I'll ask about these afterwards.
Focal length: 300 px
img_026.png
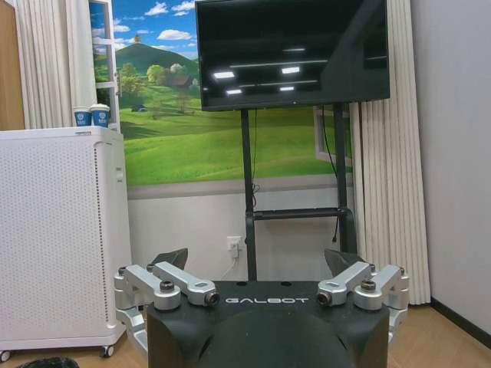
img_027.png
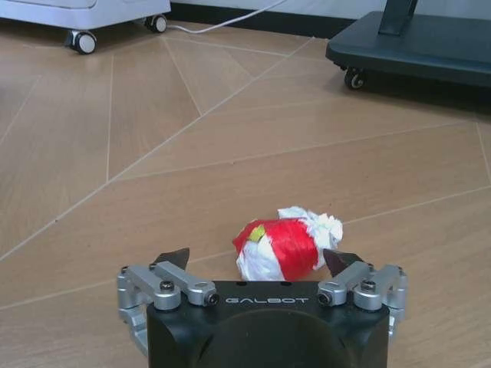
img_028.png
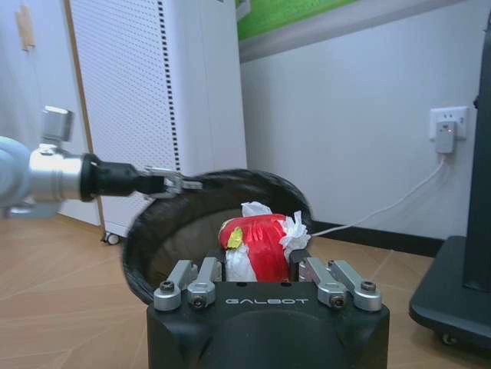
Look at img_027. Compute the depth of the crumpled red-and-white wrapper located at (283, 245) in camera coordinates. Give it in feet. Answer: Approx. 0.6 feet.
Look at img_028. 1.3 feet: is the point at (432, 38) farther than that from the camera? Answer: Yes.
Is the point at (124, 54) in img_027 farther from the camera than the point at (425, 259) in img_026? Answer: No.
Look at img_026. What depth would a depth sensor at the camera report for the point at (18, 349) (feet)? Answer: Approx. 4.5 feet.
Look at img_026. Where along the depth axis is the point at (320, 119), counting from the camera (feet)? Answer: Approx. 5.8 feet.
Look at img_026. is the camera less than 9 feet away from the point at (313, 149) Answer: Yes.
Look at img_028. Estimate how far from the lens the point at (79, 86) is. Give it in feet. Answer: Approx. 3.7 feet.
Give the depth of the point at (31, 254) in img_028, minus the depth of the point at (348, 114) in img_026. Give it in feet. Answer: -1.8 feet.
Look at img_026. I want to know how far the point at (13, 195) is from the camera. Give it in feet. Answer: Approx. 4.3 feet.
